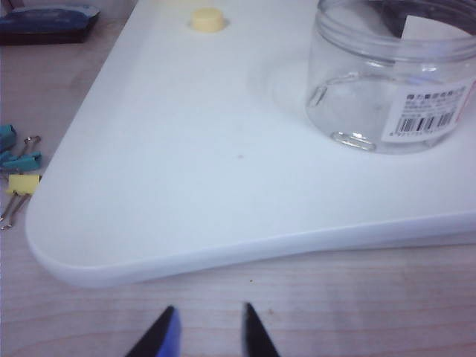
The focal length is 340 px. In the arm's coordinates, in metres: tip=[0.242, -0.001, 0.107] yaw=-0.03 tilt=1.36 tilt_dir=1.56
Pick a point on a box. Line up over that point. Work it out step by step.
Box: pixel (394, 74)
Going straight down, the gripper lands: below the image
Gap right in the image ≈ 0.083 m
Gap up in the image ≈ 0.119 m
Image right, in the arm's axes = (cos(yaw), sin(yaw)) = (cos(-0.03), sin(-0.03)) = (1.000, -0.030)
Image up, in the arm's axes = (-sin(yaw), cos(yaw)) = (0.030, 1.000)
Move = gap right · image right + gap up · image up = 0.083 · (1.000, -0.030) + 0.119 · (0.030, 1.000) = (0.087, 0.117) m
Goal = tip + move = (0.242, -0.001) + (0.087, 0.117) = (0.329, 0.116) m
Length of the move = √(0.087² + 0.117²) = 0.146 m
Lined up to begin with (within 0.02 m)? 0.146 ≥ 0.02, so no
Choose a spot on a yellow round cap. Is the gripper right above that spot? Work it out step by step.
Yellow round cap: pixel (207, 19)
Going straight down, the gripper lands: below the image
Gap right in the image ≈ -0.033 m
Gap up in the image ≈ 0.307 m
Image right, in the arm's axes = (cos(yaw), sin(yaw)) = (cos(-0.03), sin(-0.03)) = (1.000, -0.030)
Image up, in the arm's axes = (-sin(yaw), cos(yaw)) = (0.030, 1.000)
Move = gap right · image right + gap up · image up = -0.033 · (1.000, -0.030) + 0.307 · (0.030, 1.000) = (-0.024, 0.308) m
Goal = tip + move = (0.242, -0.001) + (-0.024, 0.308) = (0.218, 0.307) m
Length of the move = √((-0.024)² + 0.308²) = 0.309 m
Lined up (within 0.02 m)? 0.309 ≥ 0.02, so no
